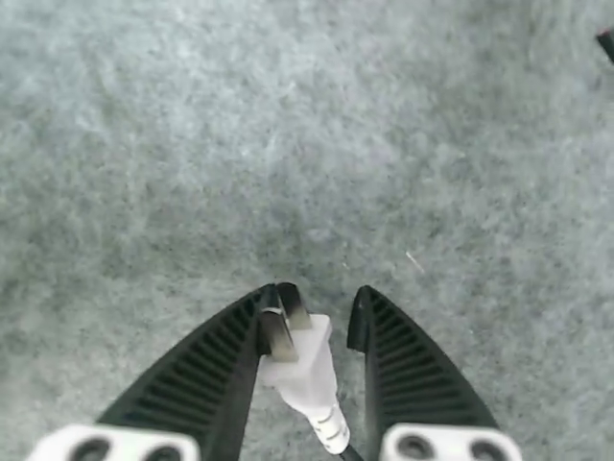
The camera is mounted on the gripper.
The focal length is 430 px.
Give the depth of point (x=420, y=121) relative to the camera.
12.7 centimeters
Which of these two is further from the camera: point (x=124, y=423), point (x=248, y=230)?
Point (x=248, y=230)
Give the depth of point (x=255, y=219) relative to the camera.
12.9 centimeters
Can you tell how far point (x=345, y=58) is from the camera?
12.3 centimeters
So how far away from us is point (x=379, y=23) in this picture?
12.2 centimeters
